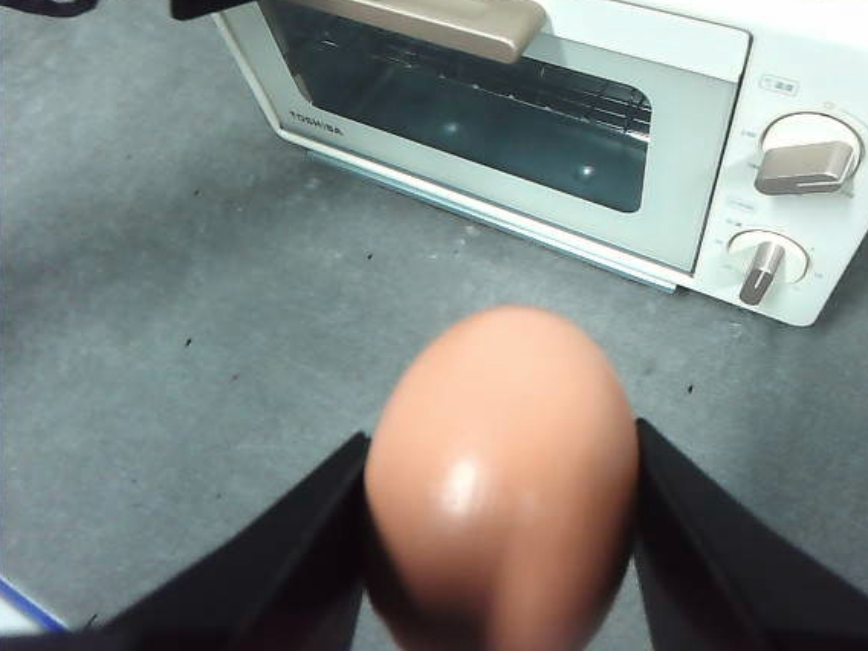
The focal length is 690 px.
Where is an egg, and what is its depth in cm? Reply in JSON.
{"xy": [503, 459], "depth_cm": 8.7}
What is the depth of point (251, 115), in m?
0.530
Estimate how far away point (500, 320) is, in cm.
10.6
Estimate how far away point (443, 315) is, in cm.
42.1
